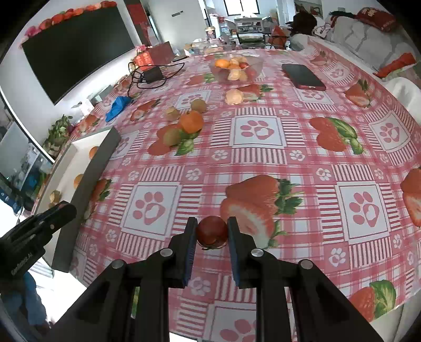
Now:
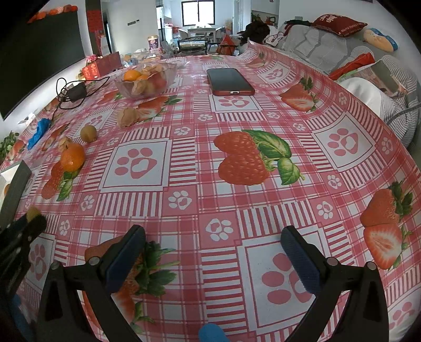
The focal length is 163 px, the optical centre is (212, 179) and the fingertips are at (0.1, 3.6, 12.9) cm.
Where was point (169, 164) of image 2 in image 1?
[283, 133]
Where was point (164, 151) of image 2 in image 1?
[276, 124]
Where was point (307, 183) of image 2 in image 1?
[368, 156]
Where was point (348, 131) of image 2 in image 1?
[392, 125]
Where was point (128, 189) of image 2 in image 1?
[258, 146]
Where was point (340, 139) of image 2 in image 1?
[387, 130]
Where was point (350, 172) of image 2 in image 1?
[394, 154]
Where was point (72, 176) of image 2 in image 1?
[190, 137]
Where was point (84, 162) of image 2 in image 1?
[202, 127]
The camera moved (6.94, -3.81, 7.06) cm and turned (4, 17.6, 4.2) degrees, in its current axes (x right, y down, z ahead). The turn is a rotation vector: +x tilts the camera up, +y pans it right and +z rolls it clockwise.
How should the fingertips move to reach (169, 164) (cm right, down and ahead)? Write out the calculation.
In image 1: (283, 133)
Lens distortion: too large to triangulate
Depth ~ 15.4 cm
Right of the camera = (x - centre x) * depth / focal length = (169 - 212) * 15.4 / 163 = -4.1 cm
Down from the camera = (y - centre y) * depth / focal length = (164 - 179) * 15.4 / 163 = -1.4 cm
From the fingertips = (right, down, depth) - fingertips = (-4.1, -1.4, 15.4) - (0.1, 3.6, 12.9) = (-4.2, -5.0, 2.5) cm
Between the fingers? no
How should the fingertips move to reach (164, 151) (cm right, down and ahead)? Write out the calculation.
In image 1: (276, 124)
Lens distortion: too large to triangulate
Depth ~ 16.6 cm
Right of the camera ~ -5.0 cm
Down from the camera ~ -3.0 cm
From the fingertips = (right, down, depth) - fingertips = (-5.0, -3.0, 16.6) - (0.1, 3.6, 12.9) = (-5.1, -6.6, 3.7) cm
Between the fingers? no
